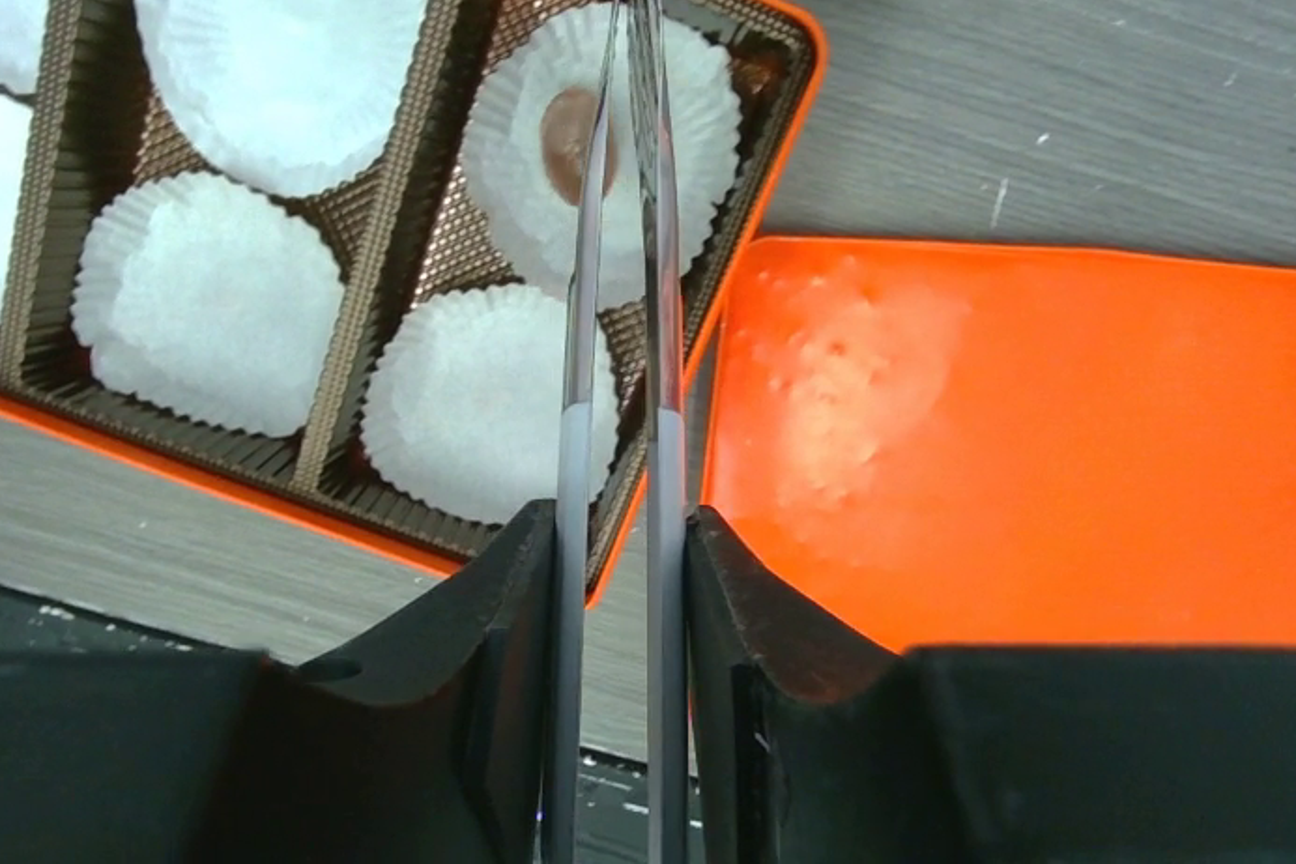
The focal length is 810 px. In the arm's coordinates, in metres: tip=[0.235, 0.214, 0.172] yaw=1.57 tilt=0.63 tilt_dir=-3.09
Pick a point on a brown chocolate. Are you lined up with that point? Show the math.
Brown chocolate: pixel (569, 115)
Going straight down, the gripper lands at: (640, 376)
Gap right in the image ≈ -0.023 m
Gap up in the image ≈ 0.088 m
Image right, in the arm's axes = (cos(yaw), sin(yaw)) = (cos(1.57), sin(1.57)) = (0.001, 1.000)
Image up, in the arm's axes = (-sin(yaw), cos(yaw)) = (-1.000, 0.001)
Move = gap right * image right + gap up * image up = -0.023 * (0.001, 1.000) + 0.088 * (-1.000, 0.001) = (-0.088, -0.023) m
Goal = tip + move = (0.235, 0.214) + (-0.088, -0.023) = (0.147, 0.191) m
Length of the move = sqrt((-0.088)^2 + (-0.023)^2) = 0.091 m
Lined up (within 0.02 m)? 0.091 >= 0.02, so no
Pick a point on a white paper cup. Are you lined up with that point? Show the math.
White paper cup: pixel (204, 303)
Going straight down, the gripper lands at: (640, 376)
Gap right in the image ≈ -0.159 m
Gap up in the image ≈ 0.025 m
Image right, in the arm's axes = (cos(yaw), sin(yaw)) = (cos(1.57), sin(1.57)) = (0.001, 1.000)
Image up, in the arm's axes = (-sin(yaw), cos(yaw)) = (-1.000, 0.001)
Move = gap right * image right + gap up * image up = -0.159 * (0.001, 1.000) + 0.025 * (-1.000, 0.001) = (-0.025, -0.159) m
Goal = tip + move = (0.235, 0.214) + (-0.025, -0.159) = (0.210, 0.055) m
Length of the move = sqrt((-0.025)^2 + (-0.159)^2) = 0.161 m
Lined up (within 0.02 m)? 0.161 >= 0.02, so no
